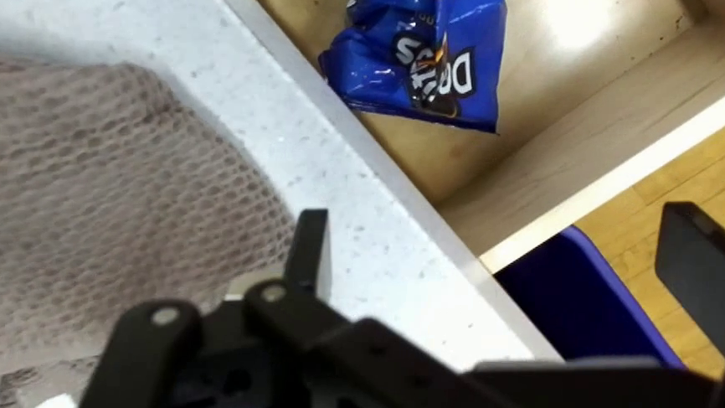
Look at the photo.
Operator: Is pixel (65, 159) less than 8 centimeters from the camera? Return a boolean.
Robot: False
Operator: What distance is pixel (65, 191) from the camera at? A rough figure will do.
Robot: 19 centimeters.
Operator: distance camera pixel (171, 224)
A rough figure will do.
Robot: 20 centimeters.
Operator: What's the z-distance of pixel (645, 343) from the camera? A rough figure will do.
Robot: 71 centimeters.
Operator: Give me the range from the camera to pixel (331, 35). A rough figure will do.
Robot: 35 centimeters.
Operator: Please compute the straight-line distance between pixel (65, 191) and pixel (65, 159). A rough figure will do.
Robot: 1 centimeter.
